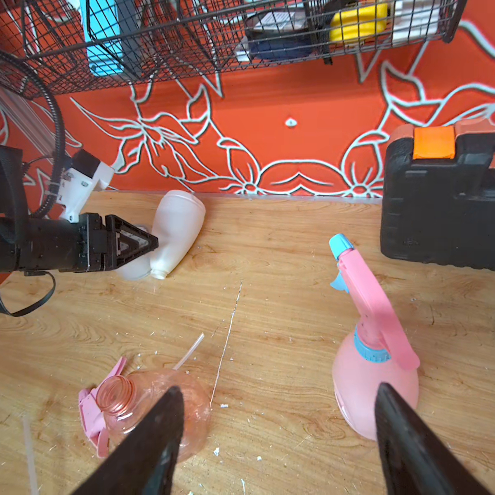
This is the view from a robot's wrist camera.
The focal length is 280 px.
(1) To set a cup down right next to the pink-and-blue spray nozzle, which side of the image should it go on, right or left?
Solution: right
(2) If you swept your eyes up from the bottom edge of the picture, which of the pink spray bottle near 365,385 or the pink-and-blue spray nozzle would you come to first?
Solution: the pink spray bottle
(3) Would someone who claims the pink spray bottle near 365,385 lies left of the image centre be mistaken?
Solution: yes
